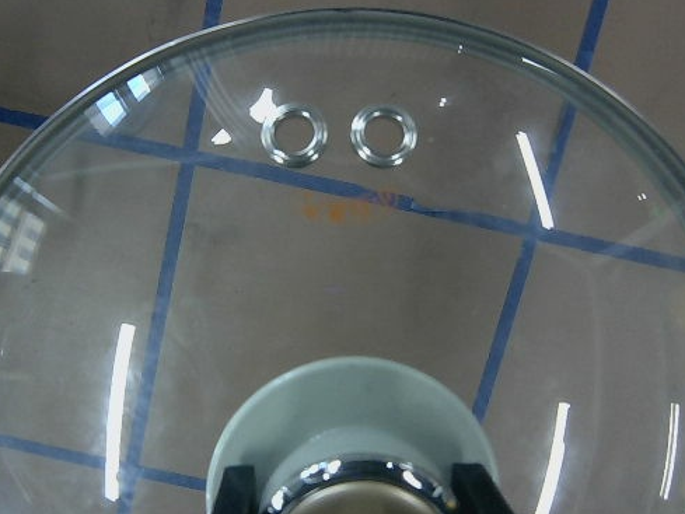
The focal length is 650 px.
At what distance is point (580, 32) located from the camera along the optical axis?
1.374 feet

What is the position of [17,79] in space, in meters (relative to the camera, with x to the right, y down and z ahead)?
(-0.213, -0.117, 0.415)

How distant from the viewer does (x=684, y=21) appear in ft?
1.38

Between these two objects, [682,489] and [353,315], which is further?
[353,315]

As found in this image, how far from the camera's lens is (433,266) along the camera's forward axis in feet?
1.27

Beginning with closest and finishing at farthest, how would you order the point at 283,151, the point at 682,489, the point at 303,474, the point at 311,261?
the point at 303,474 → the point at 682,489 → the point at 283,151 → the point at 311,261

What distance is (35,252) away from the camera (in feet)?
0.55

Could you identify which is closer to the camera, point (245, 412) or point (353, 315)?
point (245, 412)

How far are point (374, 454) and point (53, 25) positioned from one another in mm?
385

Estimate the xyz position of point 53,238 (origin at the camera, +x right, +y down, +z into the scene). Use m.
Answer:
(-0.077, -0.005, 0.168)

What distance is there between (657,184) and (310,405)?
9.0 centimetres

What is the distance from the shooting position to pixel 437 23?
0.427 ft

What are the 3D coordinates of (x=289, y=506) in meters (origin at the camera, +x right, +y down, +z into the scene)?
(-0.011, 0.050, 0.130)

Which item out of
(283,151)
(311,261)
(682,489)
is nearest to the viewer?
(682,489)

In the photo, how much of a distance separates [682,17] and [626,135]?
0.34 m

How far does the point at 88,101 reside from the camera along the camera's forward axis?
13.5 centimetres

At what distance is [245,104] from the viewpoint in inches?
7.02

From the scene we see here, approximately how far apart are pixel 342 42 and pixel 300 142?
0.319 ft

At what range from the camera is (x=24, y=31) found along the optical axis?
0.41 m

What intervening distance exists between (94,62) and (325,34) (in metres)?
0.33

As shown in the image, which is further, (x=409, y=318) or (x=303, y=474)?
(x=409, y=318)

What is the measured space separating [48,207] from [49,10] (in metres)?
0.31

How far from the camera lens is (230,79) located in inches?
6.10
